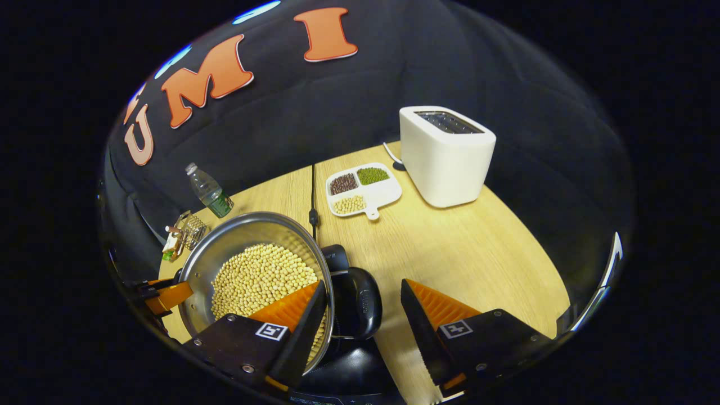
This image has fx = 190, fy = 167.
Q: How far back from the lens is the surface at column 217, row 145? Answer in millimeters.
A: 403 mm
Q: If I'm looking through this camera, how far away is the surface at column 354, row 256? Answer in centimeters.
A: 27.9 cm
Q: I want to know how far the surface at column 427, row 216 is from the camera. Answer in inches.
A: 12.1 in
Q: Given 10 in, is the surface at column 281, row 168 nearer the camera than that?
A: No
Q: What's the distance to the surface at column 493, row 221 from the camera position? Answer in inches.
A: 10.4 in
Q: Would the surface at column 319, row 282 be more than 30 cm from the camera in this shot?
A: No
